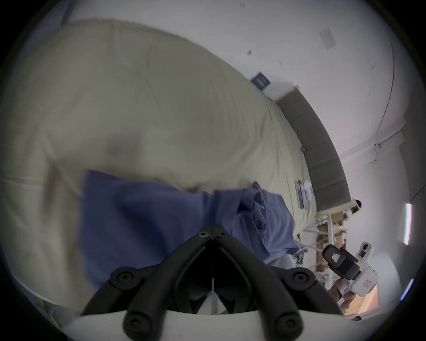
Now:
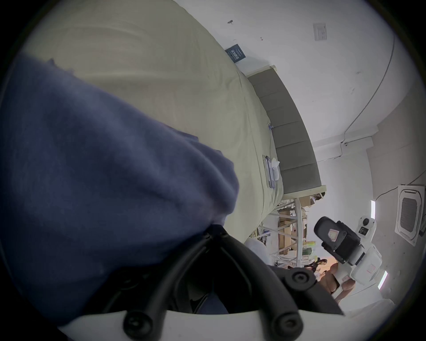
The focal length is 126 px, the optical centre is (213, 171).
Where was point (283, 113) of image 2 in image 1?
[311, 134]
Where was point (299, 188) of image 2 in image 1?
[330, 207]
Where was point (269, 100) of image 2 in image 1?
[298, 122]
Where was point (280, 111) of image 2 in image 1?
[309, 132]
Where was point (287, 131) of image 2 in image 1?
[317, 152]
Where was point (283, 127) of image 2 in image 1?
[313, 148]
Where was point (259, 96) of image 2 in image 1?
[289, 119]
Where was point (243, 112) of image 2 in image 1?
[275, 148]
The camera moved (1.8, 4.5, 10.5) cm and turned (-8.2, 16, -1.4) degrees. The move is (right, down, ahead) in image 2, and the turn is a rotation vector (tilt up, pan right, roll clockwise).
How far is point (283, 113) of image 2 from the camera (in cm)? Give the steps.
Same point in image 1: (311, 134)
Lens distortion: too large to triangulate
Depth ≈ 81.0 cm
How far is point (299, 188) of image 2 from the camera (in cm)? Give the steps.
Same point in image 1: (330, 207)
Lens distortion: too large to triangulate
Depth ≈ 71.9 cm
